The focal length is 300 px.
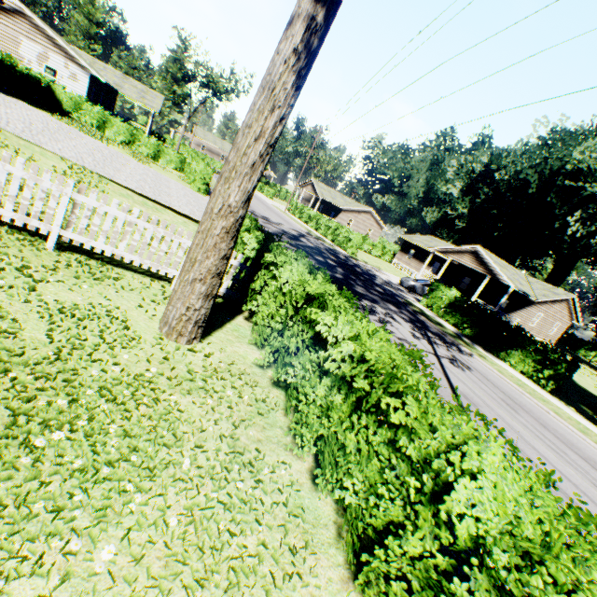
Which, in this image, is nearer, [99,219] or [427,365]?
[427,365]

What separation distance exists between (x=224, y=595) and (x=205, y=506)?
2.55 feet

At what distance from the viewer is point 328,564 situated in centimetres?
330

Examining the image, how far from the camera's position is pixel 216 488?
344cm

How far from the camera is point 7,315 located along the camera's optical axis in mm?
4141

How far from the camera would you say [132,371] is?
442 centimetres

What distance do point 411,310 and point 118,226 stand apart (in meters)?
17.5

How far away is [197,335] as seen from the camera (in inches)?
224

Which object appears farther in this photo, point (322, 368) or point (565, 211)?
point (565, 211)

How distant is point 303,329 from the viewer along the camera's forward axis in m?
5.03

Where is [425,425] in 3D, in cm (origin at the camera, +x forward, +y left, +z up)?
(308, -131, -131)

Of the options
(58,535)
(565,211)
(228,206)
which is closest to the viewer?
(58,535)

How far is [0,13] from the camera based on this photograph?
23.1 m

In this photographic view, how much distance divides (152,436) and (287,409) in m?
2.01

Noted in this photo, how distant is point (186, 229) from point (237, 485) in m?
11.1

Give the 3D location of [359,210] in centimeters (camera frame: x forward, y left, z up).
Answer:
(5403, -1106, 1596)

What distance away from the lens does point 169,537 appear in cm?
287

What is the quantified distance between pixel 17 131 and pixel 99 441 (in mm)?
14350

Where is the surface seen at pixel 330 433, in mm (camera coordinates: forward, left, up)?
(3783, -408, -1708)

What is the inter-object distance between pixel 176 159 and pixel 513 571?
113ft

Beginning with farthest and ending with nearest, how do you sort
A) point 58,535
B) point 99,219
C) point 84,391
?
point 99,219
point 84,391
point 58,535

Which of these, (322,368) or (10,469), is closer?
(10,469)

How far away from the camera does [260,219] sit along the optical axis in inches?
1017
